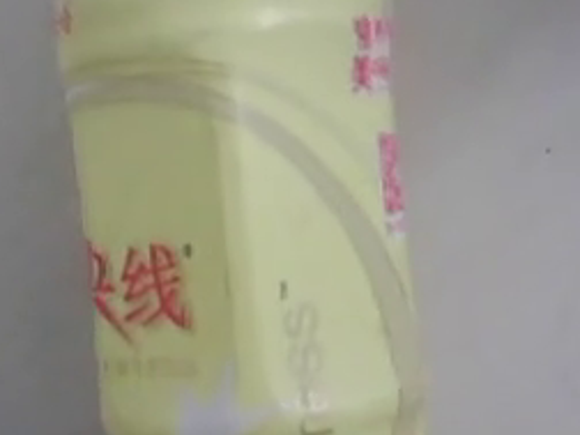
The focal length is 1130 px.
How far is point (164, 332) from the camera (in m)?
0.193
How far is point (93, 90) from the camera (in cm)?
19.6
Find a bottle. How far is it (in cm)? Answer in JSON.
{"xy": [226, 21], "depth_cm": 18.5}
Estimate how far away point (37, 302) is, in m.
0.255
